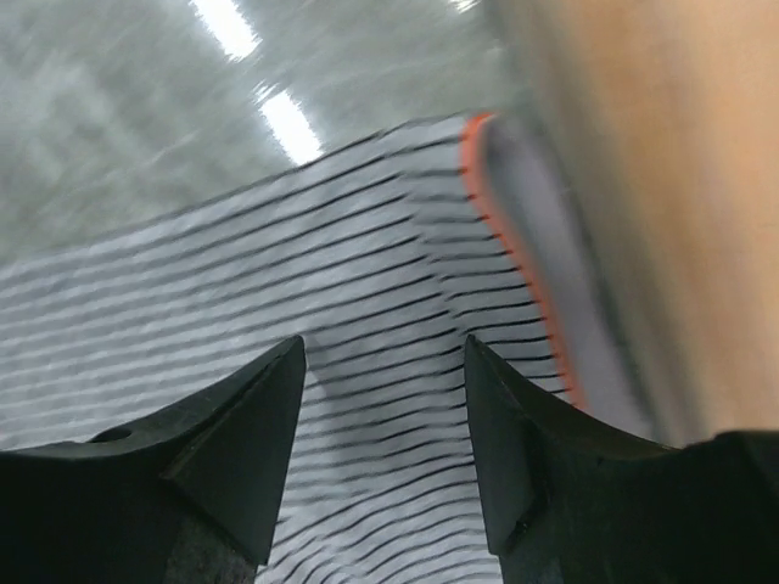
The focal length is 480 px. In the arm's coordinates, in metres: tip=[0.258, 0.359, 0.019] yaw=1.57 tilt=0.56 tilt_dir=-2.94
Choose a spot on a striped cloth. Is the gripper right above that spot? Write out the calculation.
Striped cloth: at (363, 252)
Spot straight below the gripper: (384, 341)
Error right in the image ≈ -0.006 m
Error up in the image ≈ 0.030 m
Image right, in the arm's axes = (cos(yaw), sin(yaw)) = (cos(1.57), sin(1.57)) = (0.001, 1.000)
Image up, in the arm's axes = (-sin(yaw), cos(yaw)) = (-1.000, 0.001)
Move = error right × image right + error up × image up = -0.006 × (0.001, 1.000) + 0.030 × (-1.000, 0.001) = (-0.030, -0.006) m
Target = tip + move = (0.258, 0.359) + (-0.030, -0.006) = (0.228, 0.353) m
Length of the move = √((-0.030)² + (-0.006)²) = 0.031 m
Lined up (within 0.02 m)? 0.031 ≥ 0.02, so no
